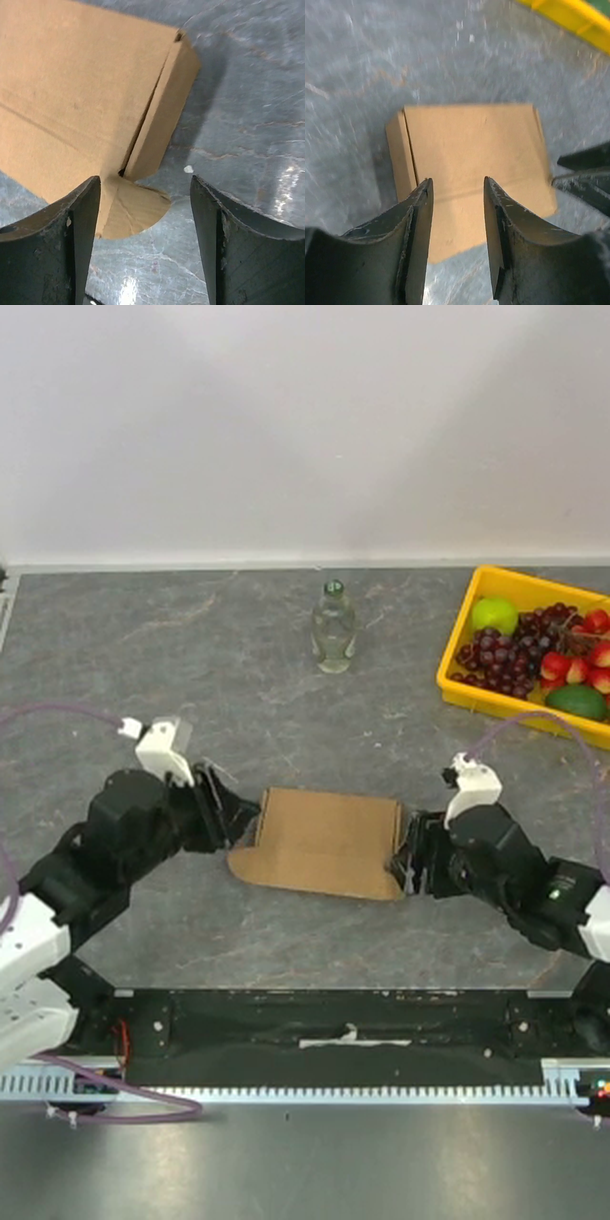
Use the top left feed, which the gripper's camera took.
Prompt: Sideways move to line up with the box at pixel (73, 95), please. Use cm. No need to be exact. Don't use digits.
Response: Five centimetres left.

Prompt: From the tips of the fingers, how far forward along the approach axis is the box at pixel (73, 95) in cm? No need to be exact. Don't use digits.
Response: Five centimetres.

